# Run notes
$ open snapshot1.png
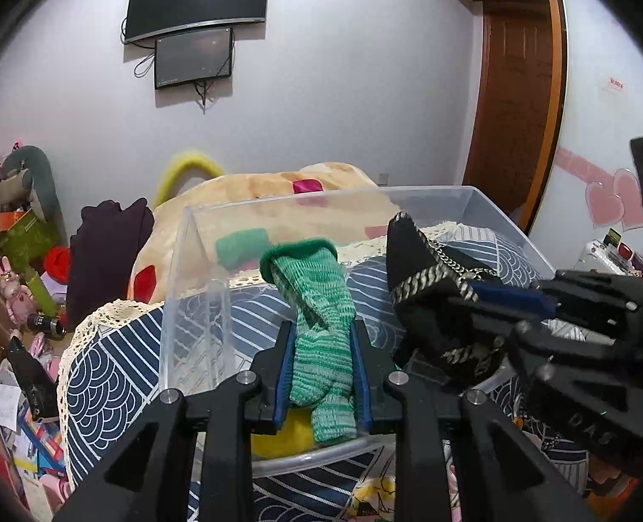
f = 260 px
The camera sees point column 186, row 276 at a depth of 13.3 cm.
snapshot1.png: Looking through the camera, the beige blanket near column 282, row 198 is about 17.6 cm away.
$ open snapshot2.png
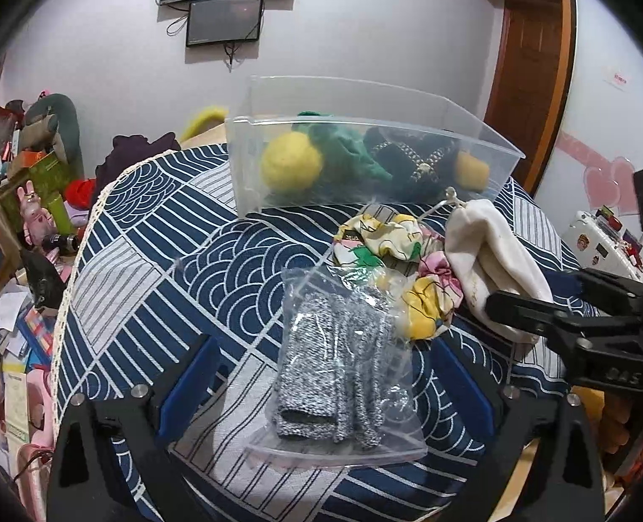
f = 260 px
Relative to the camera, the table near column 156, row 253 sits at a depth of 15.5 cm.
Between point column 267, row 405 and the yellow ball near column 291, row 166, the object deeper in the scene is the yellow ball near column 291, row 166.
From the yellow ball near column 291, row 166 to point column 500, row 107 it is 232.4 cm.
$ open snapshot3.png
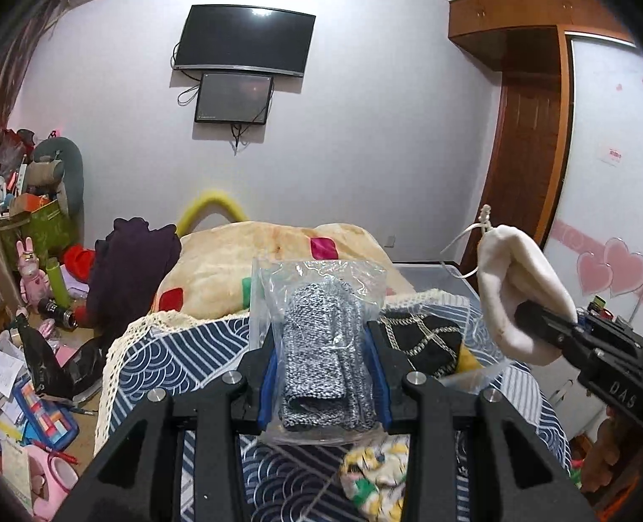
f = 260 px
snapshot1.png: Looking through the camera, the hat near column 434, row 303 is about 12.2 cm away.
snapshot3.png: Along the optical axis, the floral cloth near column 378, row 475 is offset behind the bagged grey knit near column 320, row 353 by 5.0 cm.
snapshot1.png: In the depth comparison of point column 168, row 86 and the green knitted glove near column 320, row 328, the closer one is the green knitted glove near column 320, row 328.
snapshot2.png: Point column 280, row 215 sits 18.4 cm from the camera.
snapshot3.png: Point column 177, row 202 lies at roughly 132.9 cm from the camera.
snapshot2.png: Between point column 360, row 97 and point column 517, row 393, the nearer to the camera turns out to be point column 517, row 393.
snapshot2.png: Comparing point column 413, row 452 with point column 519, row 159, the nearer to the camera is point column 413, row 452.
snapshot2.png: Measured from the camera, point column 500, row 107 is 146.6 cm away.
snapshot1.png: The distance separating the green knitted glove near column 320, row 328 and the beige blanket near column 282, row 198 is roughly 10.1 cm.
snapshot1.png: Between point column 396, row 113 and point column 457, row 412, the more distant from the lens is point column 396, row 113.
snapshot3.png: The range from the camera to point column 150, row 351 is 21.1 cm.
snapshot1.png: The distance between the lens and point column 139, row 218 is 58.7 cm.
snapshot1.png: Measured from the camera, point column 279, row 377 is 8.3 cm away.
